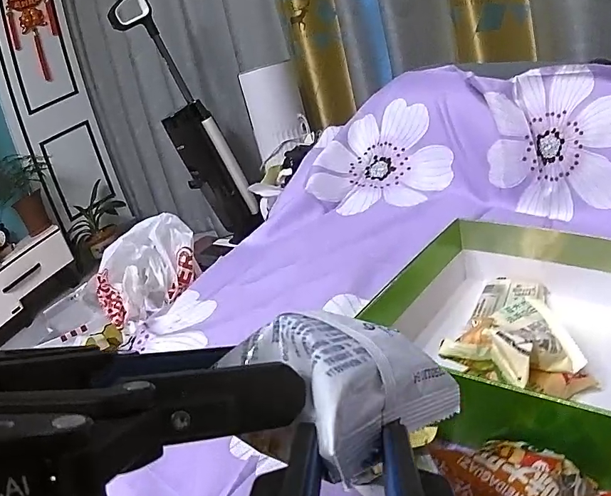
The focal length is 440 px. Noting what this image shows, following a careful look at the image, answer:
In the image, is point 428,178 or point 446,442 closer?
point 446,442

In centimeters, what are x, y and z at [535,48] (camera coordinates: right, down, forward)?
(53.3, -51.8, 88.4)

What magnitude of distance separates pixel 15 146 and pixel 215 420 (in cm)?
244.7

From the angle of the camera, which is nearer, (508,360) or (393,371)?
(393,371)

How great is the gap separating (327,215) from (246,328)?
0.27m

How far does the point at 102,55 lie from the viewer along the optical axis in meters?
1.97

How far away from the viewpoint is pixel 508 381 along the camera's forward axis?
9.27 inches

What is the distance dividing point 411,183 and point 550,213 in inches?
9.03

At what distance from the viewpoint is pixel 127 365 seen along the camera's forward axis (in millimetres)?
131

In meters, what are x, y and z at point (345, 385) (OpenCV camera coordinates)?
(0.010, 0.034, 0.105)

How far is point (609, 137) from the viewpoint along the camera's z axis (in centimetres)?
46.6

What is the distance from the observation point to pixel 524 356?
9.07 inches

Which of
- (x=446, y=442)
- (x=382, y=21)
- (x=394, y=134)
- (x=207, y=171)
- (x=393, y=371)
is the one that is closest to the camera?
(x=393, y=371)

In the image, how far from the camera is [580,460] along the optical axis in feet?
0.62

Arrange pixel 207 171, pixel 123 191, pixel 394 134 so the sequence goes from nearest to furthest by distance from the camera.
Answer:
pixel 394 134 < pixel 207 171 < pixel 123 191

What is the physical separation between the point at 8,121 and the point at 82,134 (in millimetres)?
470

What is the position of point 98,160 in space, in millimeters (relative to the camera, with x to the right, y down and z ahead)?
(-1202, -548, 2318)

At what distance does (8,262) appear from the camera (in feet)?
5.71

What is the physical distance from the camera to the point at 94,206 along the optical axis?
2280mm

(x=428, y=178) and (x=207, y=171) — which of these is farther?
(x=207, y=171)

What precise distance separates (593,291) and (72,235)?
2.38m

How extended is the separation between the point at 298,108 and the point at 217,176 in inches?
15.29

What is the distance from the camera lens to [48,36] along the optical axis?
1.93m
